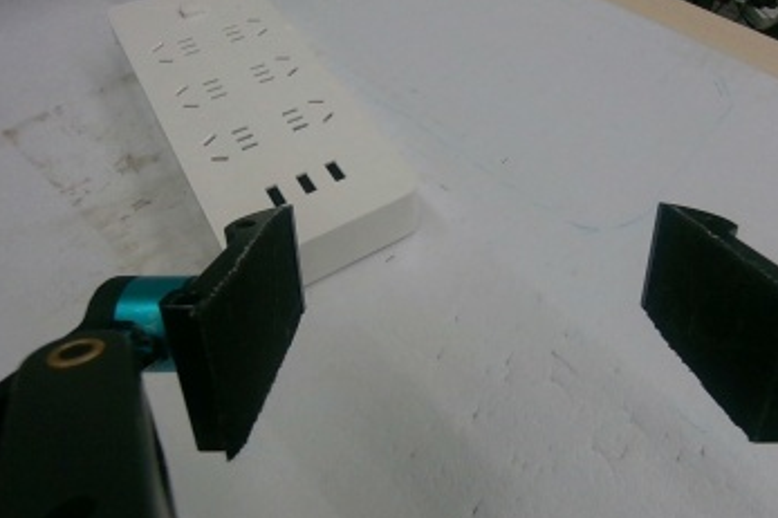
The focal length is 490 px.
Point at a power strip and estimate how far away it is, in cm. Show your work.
Location: (274, 137)
Edge pixels: (181, 161), (335, 83)
Size in pixels = √((335 - 181)² + (161 - 83)²) = 173 px
Physical size ≈ 8.4 cm
Depth = focal length · physical size / size in pixels = 490 · 8.4 / 173 = 23.8 cm
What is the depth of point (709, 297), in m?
0.09
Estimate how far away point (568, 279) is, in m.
0.22
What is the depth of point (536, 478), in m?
0.18
